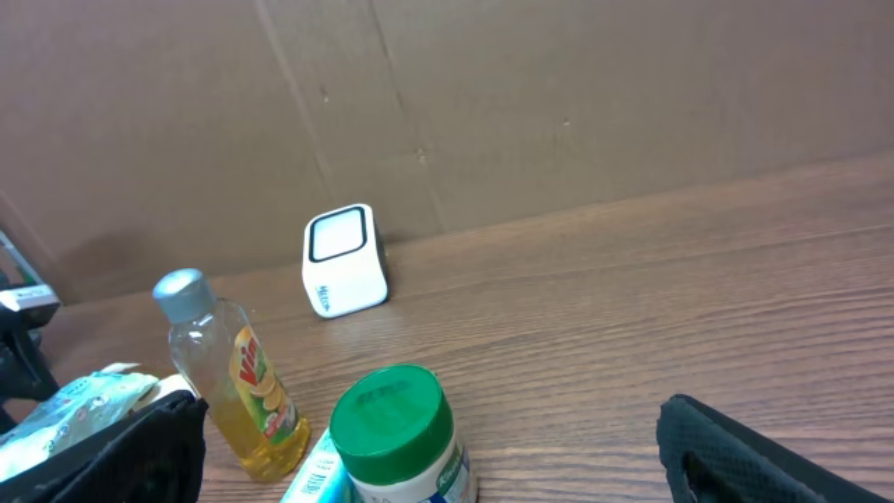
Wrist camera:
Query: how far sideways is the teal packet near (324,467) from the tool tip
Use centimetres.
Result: 7.1 cm to the left
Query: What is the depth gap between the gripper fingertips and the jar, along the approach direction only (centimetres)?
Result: 9.1 cm
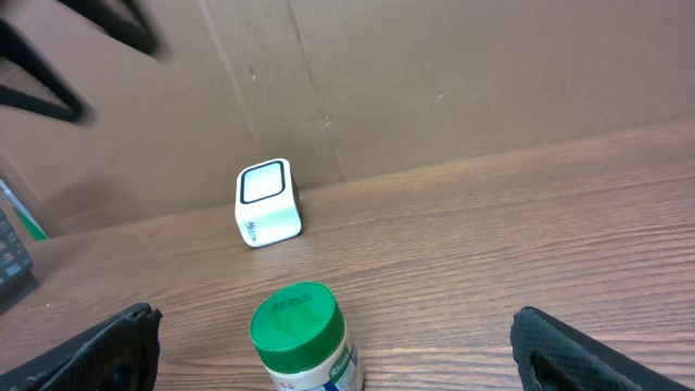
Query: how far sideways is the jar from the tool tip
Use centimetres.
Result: 3.2 cm to the left
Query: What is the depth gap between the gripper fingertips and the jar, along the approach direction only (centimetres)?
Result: 10.7 cm
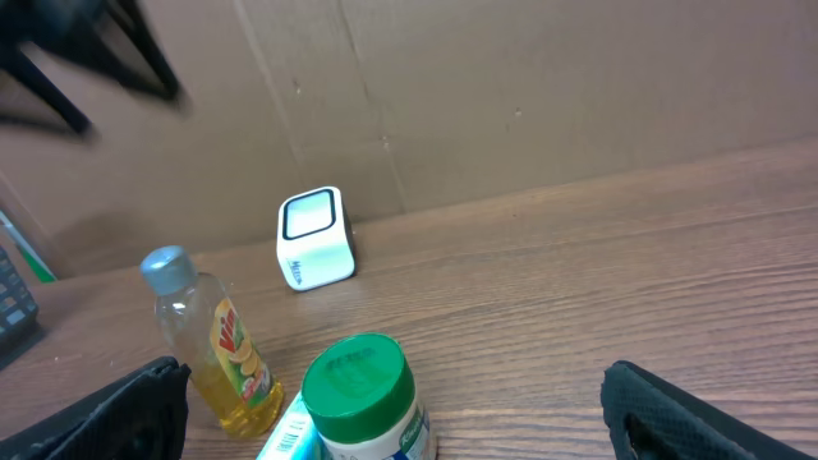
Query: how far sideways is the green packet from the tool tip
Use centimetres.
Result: 7.5 cm to the left
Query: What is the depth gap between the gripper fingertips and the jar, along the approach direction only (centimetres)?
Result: 9.6 cm
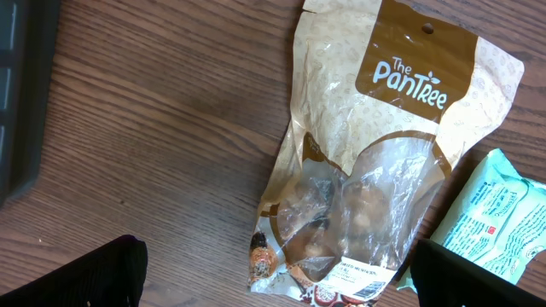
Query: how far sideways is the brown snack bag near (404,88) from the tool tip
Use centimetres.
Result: 7.8 cm to the right
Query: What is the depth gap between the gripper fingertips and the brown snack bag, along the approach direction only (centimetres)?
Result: 9.2 cm
